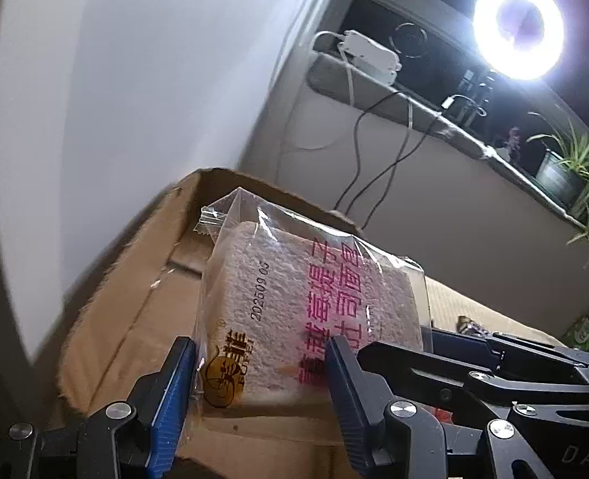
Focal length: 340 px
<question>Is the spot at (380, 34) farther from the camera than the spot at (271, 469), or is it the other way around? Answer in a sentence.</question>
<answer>The spot at (380, 34) is deeper.</answer>
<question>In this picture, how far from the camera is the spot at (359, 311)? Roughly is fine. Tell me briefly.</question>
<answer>Maybe 0.14 m.</answer>
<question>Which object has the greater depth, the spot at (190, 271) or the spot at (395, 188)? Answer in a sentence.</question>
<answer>The spot at (395, 188) is farther.</answer>
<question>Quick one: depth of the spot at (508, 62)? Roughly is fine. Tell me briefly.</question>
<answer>Roughly 0.64 m from the viewpoint.</answer>
